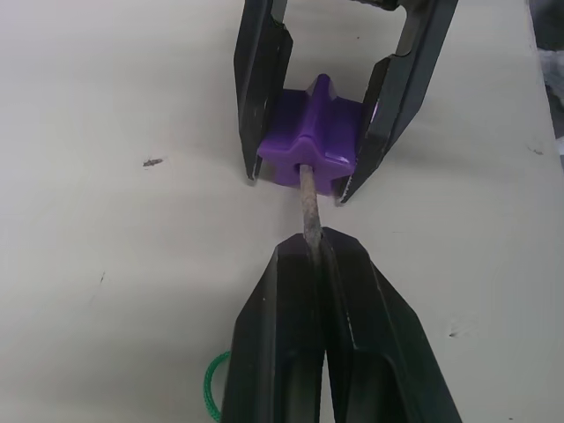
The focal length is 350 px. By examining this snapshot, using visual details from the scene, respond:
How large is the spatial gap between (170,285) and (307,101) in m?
0.073

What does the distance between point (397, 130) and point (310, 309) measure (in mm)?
66

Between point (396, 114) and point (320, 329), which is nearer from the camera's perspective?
point (320, 329)

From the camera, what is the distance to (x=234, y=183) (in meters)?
0.123

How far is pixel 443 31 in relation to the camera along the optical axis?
94mm

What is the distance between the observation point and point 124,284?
0.349ft

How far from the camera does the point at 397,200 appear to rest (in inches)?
4.86

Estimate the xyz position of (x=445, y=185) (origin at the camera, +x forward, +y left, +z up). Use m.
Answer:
(0.124, -0.059, 0.009)

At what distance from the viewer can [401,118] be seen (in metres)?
0.102

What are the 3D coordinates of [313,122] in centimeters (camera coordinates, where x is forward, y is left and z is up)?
(10.6, -0.9, 2.7)

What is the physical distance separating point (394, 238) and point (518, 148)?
64 mm

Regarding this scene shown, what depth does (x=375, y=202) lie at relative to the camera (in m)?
0.124

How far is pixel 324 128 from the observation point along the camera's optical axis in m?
0.110

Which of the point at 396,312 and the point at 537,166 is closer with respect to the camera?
the point at 396,312

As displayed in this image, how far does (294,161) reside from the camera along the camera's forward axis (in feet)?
0.367

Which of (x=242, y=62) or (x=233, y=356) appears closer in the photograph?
(x=233, y=356)

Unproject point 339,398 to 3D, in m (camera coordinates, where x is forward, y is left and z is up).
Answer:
(0.063, -0.011, -0.035)

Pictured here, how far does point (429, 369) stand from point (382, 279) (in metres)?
0.019

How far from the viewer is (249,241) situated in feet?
0.377

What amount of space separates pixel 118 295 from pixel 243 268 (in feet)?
0.127

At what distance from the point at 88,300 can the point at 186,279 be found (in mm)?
30
